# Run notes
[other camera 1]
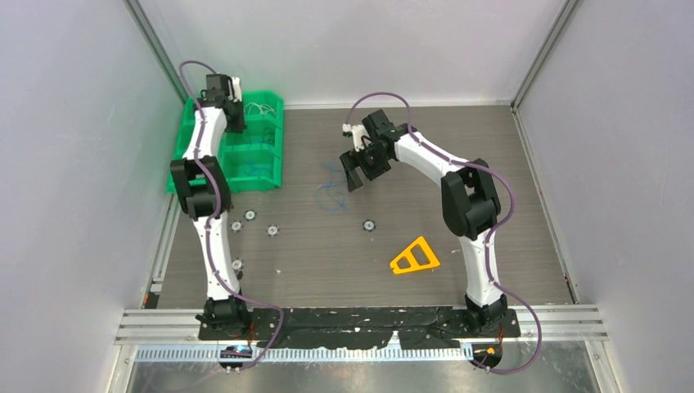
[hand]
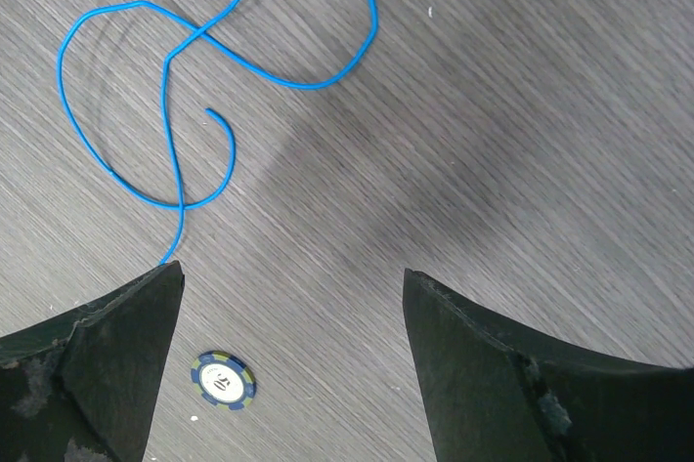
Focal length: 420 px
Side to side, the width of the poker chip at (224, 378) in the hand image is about 4 cm.
